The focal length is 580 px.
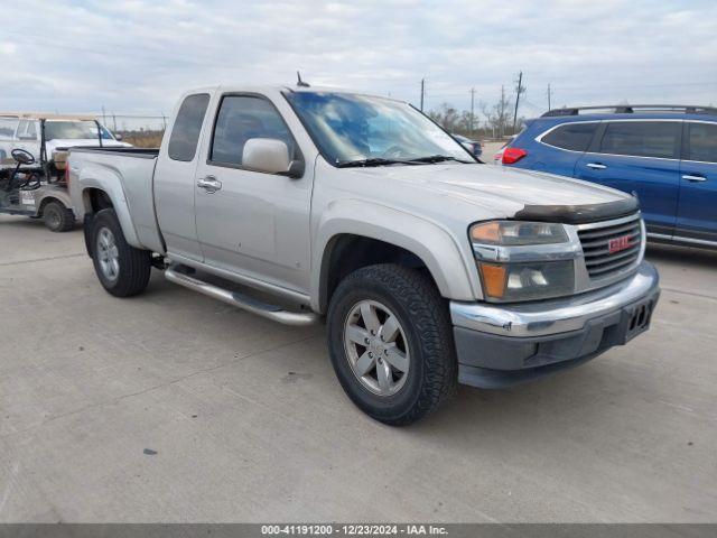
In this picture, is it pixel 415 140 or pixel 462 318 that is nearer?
pixel 462 318

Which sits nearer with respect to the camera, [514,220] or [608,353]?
[514,220]

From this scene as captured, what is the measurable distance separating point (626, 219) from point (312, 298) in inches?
72.4

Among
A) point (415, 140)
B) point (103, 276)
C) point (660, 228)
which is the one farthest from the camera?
point (660, 228)

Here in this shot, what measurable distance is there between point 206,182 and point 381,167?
53.8 inches

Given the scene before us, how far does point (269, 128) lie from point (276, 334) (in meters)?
1.62

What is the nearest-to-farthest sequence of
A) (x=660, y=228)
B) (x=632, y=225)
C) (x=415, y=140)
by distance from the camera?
1. (x=632, y=225)
2. (x=415, y=140)
3. (x=660, y=228)

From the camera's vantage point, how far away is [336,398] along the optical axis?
3.49m

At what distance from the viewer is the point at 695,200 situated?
635cm

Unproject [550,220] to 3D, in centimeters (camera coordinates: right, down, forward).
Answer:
(89, -23, 269)

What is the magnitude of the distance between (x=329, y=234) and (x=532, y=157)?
5071 millimetres

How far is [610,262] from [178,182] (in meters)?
3.05

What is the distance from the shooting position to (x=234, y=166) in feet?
13.0

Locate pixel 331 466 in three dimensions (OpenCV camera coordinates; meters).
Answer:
(-0.13, 0.95, 2.79)

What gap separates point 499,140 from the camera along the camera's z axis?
48125mm

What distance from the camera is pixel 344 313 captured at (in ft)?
10.6

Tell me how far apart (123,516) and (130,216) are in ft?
10.1

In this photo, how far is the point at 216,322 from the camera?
4.84 meters

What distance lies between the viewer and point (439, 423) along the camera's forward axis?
320 centimetres

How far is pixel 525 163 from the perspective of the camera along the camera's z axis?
754cm

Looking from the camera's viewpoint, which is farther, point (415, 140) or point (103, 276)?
point (103, 276)

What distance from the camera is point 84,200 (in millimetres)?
5641

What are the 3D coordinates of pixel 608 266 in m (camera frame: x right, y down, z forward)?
(1.29, -0.01, 2.99)
